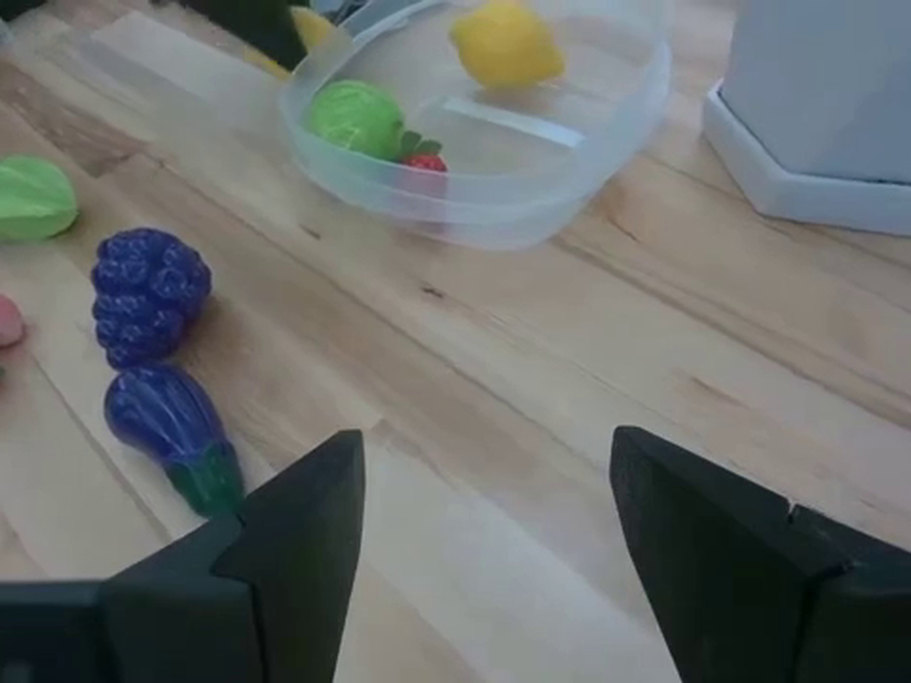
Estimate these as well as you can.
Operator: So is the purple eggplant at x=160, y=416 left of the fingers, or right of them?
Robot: Left for the purple eggplant at x=160, y=416.
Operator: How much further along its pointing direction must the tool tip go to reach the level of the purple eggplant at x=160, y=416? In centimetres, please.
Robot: Something like 11.1 centimetres.
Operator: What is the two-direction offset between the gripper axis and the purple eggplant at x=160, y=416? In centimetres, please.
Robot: Shift 11.2 centimetres to the left and 5.1 centimetres down.
